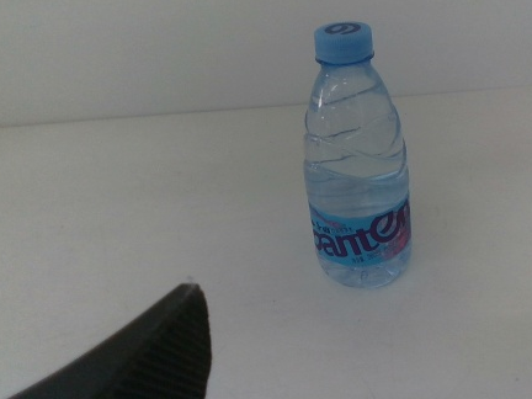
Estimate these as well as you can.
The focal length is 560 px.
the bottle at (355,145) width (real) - 6.2 centimeters
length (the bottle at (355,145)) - 16.5 centimeters
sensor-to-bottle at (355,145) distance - 31.6 centimeters
